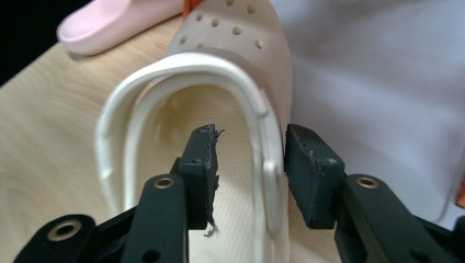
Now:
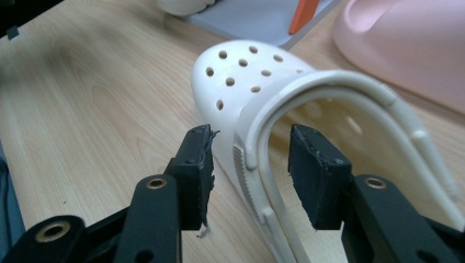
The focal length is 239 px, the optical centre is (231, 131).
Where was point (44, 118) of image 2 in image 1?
out of view
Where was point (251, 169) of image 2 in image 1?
moved
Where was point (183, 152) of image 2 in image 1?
on the gripper
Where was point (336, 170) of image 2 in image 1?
on the gripper
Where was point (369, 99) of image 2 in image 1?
moved
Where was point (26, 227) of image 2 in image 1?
out of view
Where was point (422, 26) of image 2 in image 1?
out of view
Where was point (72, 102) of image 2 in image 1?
out of view
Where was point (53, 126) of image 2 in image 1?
out of view
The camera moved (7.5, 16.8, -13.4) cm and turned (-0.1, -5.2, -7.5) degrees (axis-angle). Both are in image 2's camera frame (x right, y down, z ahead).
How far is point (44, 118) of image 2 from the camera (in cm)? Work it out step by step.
Same point in image 1: out of view, so can't triangulate
Depth ~ 30.1 cm
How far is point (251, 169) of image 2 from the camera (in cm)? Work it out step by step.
Same point in image 1: it moved, so can't triangulate
Depth ~ 8.5 cm
